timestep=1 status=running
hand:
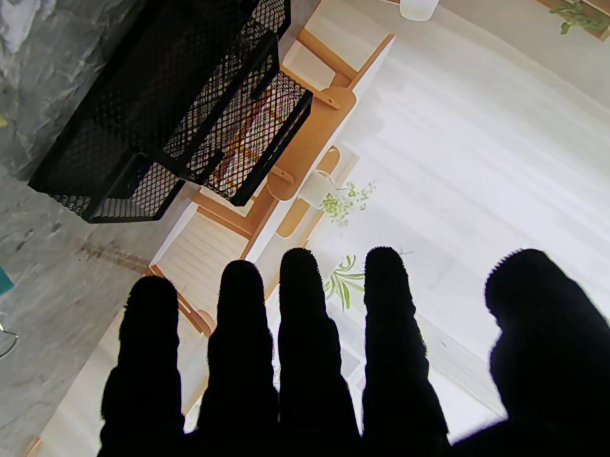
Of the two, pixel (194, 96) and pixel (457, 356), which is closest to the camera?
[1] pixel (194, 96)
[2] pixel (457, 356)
1
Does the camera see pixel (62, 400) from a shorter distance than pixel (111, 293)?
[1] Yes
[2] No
2
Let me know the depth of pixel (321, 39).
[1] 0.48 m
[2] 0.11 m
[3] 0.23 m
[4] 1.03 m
1
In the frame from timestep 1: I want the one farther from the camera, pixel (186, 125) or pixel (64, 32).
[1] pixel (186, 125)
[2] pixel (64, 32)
1
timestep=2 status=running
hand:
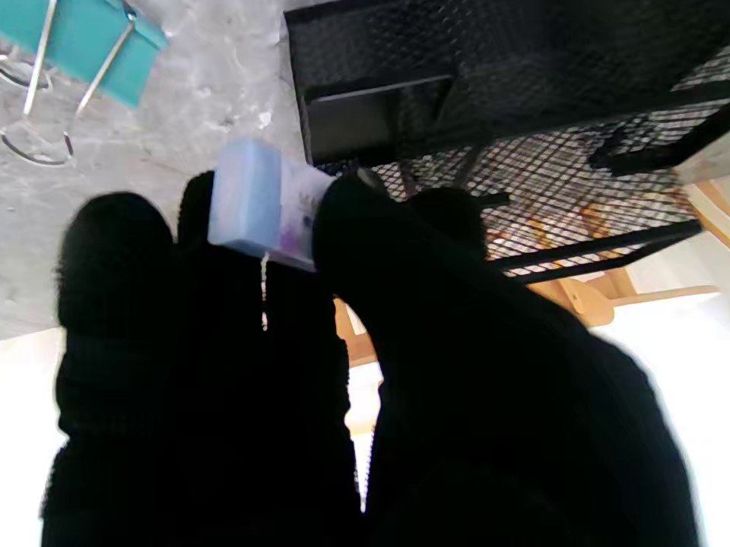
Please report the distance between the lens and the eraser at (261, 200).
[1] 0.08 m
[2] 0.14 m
1
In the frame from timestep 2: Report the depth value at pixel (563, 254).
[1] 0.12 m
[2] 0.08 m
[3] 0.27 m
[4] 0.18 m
4
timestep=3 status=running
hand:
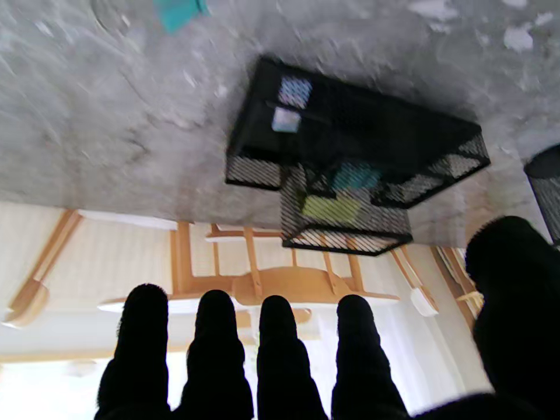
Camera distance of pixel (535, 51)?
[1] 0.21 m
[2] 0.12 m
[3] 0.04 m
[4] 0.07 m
1
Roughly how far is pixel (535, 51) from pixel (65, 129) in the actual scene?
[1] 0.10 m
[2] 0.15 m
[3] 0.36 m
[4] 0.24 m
3
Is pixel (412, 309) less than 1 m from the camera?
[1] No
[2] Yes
2
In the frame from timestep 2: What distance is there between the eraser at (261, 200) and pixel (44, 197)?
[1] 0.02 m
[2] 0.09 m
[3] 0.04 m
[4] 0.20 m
4
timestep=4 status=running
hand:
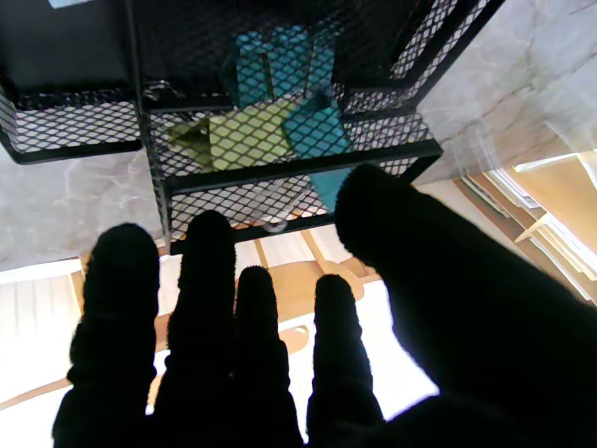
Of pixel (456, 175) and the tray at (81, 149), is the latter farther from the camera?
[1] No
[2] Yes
1
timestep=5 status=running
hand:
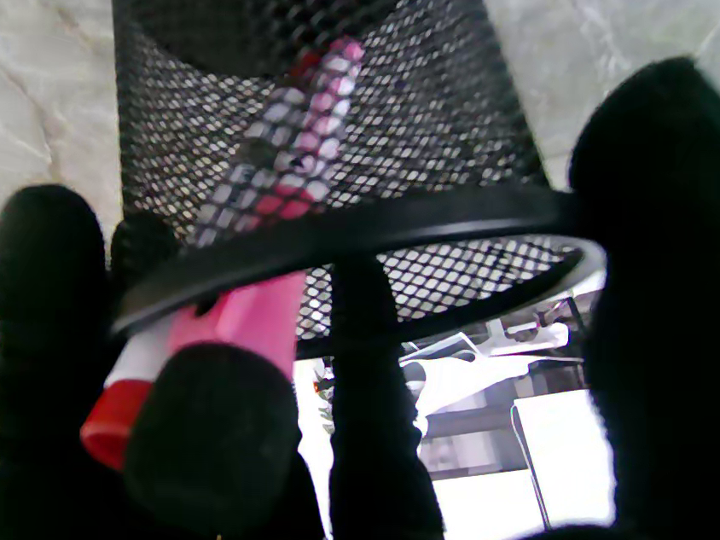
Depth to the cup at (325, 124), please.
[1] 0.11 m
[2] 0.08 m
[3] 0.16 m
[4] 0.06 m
2
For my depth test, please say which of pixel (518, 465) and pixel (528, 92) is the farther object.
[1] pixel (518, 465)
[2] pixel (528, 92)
1
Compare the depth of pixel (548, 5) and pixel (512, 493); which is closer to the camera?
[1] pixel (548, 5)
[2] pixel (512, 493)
1
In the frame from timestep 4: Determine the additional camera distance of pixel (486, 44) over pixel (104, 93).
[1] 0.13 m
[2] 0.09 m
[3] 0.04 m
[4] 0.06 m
2
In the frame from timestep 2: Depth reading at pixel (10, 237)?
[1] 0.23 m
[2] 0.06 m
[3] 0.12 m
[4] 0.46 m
1
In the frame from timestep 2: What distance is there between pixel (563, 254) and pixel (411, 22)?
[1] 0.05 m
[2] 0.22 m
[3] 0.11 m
3
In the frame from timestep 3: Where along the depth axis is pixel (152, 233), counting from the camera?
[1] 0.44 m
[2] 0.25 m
1
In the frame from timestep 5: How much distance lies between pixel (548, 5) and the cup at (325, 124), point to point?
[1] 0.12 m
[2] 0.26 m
1
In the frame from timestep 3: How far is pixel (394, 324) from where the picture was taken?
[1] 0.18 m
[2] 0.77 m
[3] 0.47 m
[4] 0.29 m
3
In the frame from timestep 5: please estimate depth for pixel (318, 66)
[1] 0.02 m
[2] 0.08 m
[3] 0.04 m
2
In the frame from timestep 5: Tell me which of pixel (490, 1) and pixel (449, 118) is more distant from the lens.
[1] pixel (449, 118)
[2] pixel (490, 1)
2
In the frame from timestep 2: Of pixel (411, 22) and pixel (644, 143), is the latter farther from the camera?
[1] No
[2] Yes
2
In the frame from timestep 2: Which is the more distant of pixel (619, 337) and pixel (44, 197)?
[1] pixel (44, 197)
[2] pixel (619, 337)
2
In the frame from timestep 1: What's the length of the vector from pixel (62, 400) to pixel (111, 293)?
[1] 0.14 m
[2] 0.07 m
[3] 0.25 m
3
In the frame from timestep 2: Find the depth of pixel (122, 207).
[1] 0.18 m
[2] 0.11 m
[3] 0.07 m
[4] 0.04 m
3
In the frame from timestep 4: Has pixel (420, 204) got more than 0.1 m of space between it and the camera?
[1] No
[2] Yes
1
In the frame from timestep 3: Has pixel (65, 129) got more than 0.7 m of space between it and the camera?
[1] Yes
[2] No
2
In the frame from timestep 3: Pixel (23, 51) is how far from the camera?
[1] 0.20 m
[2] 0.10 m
1
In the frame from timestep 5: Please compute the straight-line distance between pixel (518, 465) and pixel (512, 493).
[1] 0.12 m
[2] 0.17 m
2
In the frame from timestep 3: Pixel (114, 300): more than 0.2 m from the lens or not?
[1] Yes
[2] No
1
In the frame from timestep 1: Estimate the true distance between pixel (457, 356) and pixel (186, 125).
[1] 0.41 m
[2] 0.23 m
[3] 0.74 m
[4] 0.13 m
1
